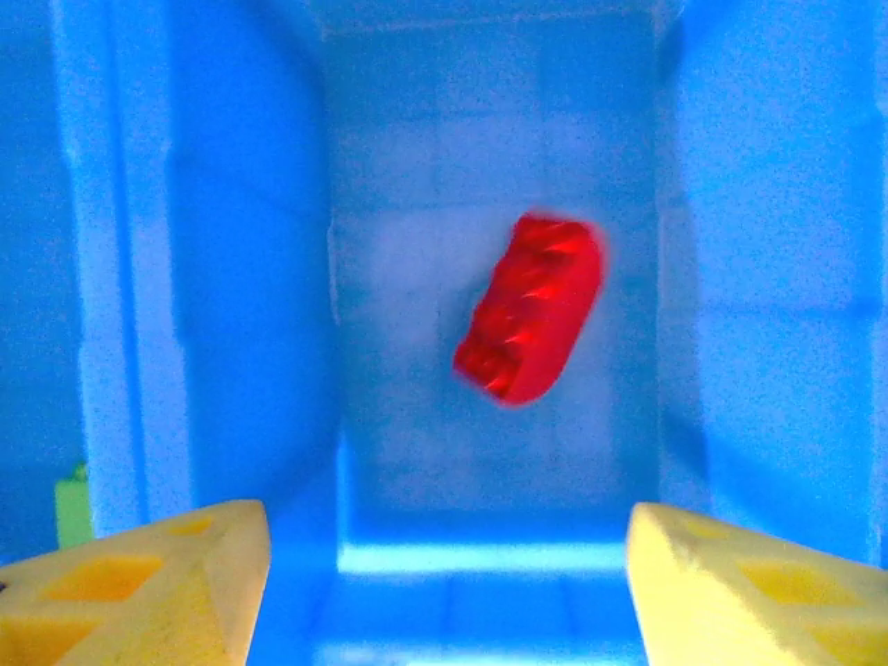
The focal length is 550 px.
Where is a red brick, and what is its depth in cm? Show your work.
Pixel: (530, 307)
Edge pixels: (488, 286), (581, 330)
Size in pixels = √((581 − 488)² + (330 − 286)²) = 103 px
Actual size ≈ 3.5 cm
Depth = focal length × actual size / size in pixels = 550 × 3.5 / 103 = 18.7 cm
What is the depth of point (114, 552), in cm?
7.2
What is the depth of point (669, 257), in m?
0.196
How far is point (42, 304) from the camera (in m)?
0.222
